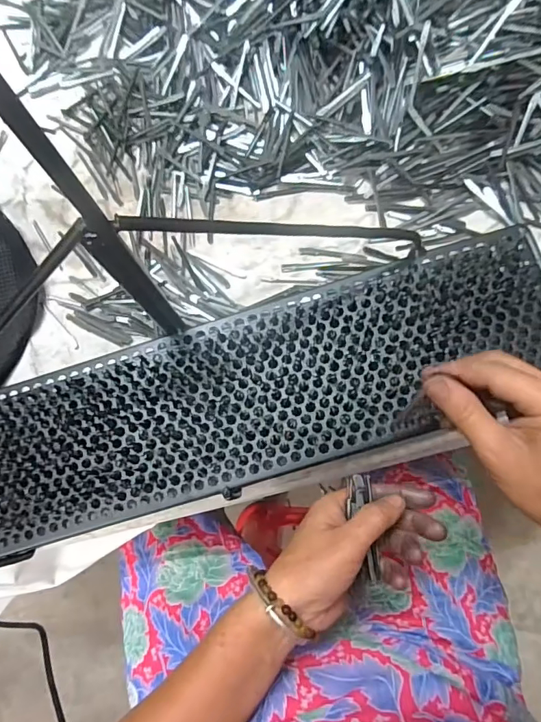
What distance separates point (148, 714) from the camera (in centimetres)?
28.4

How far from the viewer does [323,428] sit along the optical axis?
1.237 feet

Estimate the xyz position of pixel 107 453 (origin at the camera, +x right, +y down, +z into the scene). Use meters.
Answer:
(-0.136, 0.079, 0.380)

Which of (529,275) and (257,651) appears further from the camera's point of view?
(529,275)

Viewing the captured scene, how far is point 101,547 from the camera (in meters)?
0.51

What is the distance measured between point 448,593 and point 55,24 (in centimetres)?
75.7

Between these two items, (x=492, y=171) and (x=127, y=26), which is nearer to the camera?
(x=492, y=171)

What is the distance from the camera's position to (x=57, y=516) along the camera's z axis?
1.220 feet

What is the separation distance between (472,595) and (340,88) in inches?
20.65

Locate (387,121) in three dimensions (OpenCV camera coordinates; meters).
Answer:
(0.114, -0.234, 0.499)

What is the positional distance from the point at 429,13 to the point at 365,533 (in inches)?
18.46

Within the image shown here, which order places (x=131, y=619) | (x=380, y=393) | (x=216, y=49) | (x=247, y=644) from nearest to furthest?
(x=247, y=644) < (x=380, y=393) < (x=131, y=619) < (x=216, y=49)

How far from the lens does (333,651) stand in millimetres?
347

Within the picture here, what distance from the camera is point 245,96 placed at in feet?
1.75

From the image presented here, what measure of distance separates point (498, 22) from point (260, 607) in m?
0.54

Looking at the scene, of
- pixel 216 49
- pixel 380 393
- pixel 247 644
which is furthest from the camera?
pixel 216 49

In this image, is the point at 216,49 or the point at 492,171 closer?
the point at 492,171

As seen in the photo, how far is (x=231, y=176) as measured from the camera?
1.691 feet

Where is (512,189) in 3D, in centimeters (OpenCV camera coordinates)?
(23.2, -16.1, 48.6)

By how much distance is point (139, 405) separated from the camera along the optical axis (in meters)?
0.39

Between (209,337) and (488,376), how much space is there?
21.7cm

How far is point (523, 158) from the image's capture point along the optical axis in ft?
1.60

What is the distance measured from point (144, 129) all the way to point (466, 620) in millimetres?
601
